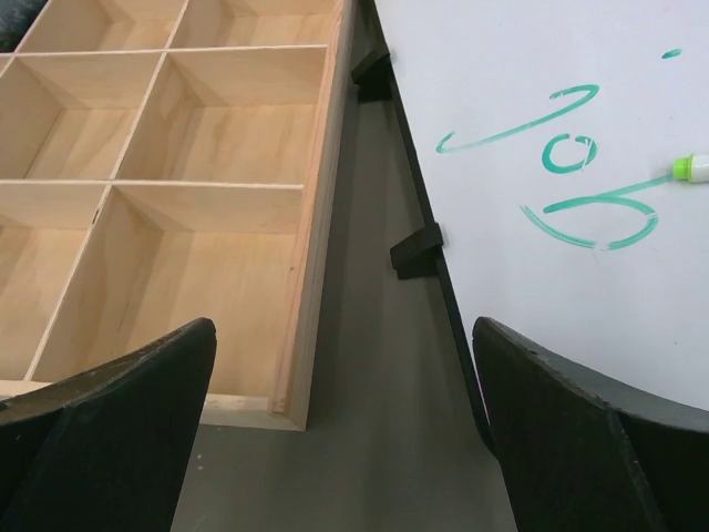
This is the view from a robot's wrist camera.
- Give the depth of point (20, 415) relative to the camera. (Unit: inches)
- Depth: 3 inches.
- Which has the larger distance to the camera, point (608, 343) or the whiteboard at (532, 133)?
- I think the whiteboard at (532, 133).
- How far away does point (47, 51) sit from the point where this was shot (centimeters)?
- Depth: 32 centimeters.
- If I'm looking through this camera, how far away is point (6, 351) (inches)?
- I'd estimate 9 inches.
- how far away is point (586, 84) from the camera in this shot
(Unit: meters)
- 0.19 meters from the camera.
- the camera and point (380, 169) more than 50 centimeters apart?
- Nope.
